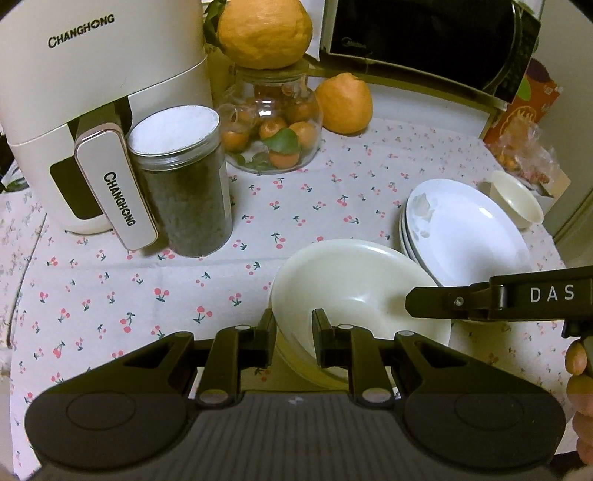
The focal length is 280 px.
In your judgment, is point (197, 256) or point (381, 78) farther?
point (381, 78)

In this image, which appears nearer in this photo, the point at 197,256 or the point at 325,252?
the point at 325,252

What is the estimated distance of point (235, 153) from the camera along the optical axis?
0.312 metres

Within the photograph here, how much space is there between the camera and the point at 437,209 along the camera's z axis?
28.3 cm

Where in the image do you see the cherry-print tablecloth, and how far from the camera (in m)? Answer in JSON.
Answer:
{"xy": [148, 296], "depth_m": 0.216}

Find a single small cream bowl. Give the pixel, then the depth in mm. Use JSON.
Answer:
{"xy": [519, 204], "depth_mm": 341}

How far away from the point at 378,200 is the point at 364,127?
0.154 metres

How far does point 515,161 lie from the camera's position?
1.843 ft

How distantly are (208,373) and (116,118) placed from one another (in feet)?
0.583

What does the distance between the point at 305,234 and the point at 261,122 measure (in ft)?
0.452

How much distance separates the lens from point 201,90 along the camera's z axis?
0.731 feet

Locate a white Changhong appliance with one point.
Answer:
(74, 110)

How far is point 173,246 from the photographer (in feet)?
0.780

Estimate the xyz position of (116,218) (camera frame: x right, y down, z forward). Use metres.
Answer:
(-0.136, -0.025, 0.178)

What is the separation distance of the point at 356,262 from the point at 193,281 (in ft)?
0.456

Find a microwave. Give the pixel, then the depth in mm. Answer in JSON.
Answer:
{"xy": [426, 33], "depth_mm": 292}

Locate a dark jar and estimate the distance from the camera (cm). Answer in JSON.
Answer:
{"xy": [185, 184], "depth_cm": 18.0}

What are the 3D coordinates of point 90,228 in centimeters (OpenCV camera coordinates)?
(-21.2, -2.5, 23.1)

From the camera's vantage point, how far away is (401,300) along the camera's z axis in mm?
190

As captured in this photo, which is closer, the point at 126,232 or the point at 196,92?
the point at 126,232

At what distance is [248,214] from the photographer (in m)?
0.281

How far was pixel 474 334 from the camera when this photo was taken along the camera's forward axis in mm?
222
